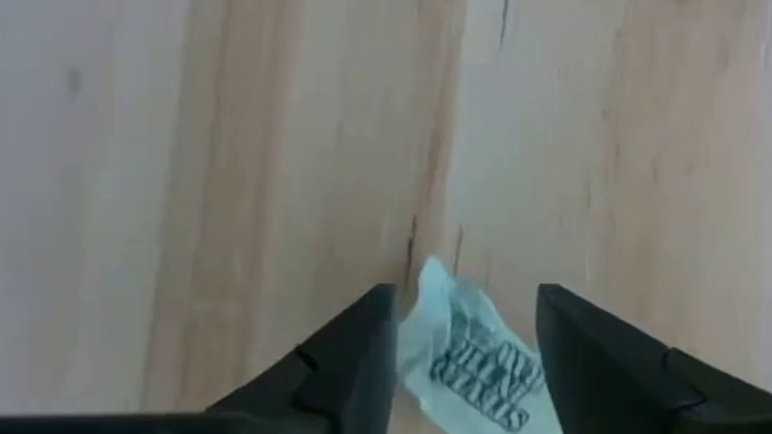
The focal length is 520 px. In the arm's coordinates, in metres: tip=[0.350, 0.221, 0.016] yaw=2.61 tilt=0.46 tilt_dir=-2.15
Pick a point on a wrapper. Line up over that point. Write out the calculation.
Wrapper: at (477, 369)
Where the gripper would land: (471, 308)
Error right in the picture ≈ 0.001 m
Error up in the picture ≈ -0.016 m
Picture right, in the arm's axes = (cos(yaw), sin(yaw)) = (cos(2.61), sin(2.61)) = (-0.862, 0.507)
Picture up, in the arm's axes = (-sin(yaw), cos(yaw)) = (-0.507, -0.862)
Move = error right × picture right + error up × picture up = 0.001 × (-0.862, 0.507) + (-0.016) × (-0.507, -0.862) = (0.007, 0.014) m
Goal = tip + move = (0.350, 0.221) + (0.007, 0.014) = (0.357, 0.235) m
Length of the move = √(0.007² + 0.014²) = 0.016 m
Lined up before the move (within 0.02 m)? 0.016 < 0.02, so yes
